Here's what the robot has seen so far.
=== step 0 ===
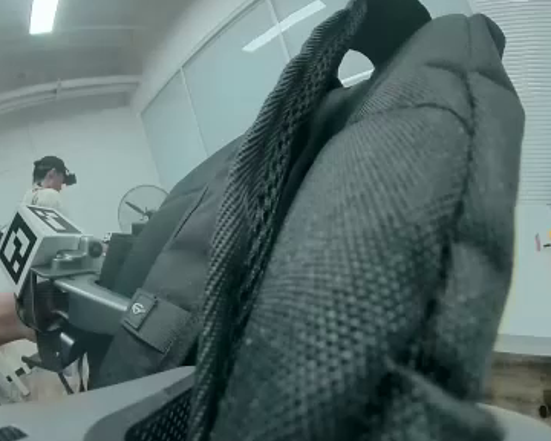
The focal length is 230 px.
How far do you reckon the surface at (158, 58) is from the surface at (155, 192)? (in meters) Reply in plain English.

As the crow flies, the surface at (158, 58) to the surface at (155, 192) is 1.53 m.

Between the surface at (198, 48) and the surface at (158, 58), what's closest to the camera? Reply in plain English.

Looking at the surface at (198, 48) and the surface at (158, 58), the camera sits closer to the surface at (198, 48).

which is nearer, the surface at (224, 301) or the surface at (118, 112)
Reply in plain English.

Of the surface at (224, 301) and the surface at (118, 112), the shallower in depth is the surface at (224, 301).

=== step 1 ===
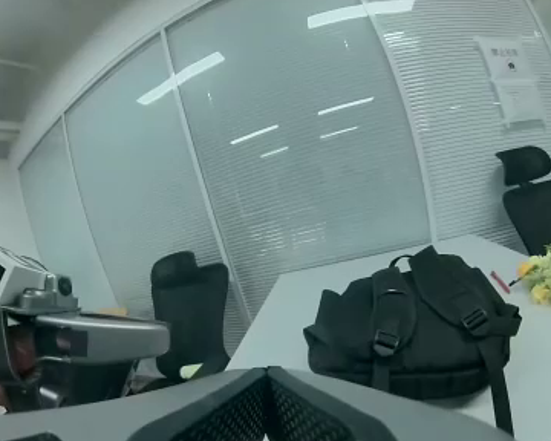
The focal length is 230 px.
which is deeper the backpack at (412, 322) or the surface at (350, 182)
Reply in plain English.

Between the backpack at (412, 322) and the surface at (350, 182), the greater distance from the camera belongs to the surface at (350, 182).

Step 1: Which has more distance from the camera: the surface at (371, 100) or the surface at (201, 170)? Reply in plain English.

Given the surface at (201, 170) and the surface at (371, 100), the farther one from the lens is the surface at (201, 170).

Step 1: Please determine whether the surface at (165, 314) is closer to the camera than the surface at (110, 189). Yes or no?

Yes.

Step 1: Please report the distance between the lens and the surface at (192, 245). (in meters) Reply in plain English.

The surface at (192, 245) has a depth from the camera of 1.32 m.

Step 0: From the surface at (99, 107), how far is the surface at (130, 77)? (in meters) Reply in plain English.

The distance separating the surface at (99, 107) and the surface at (130, 77) is roughly 0.58 m.

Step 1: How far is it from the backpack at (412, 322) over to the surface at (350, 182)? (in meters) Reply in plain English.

Going straight from the backpack at (412, 322) to the surface at (350, 182) covers 0.88 m.

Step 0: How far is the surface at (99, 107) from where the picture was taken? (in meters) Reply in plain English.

The camera depth at the surface at (99, 107) is 2.49 m.

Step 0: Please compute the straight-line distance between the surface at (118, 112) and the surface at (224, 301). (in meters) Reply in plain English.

The real-world distance between the surface at (118, 112) and the surface at (224, 301) is approximately 3.60 m.

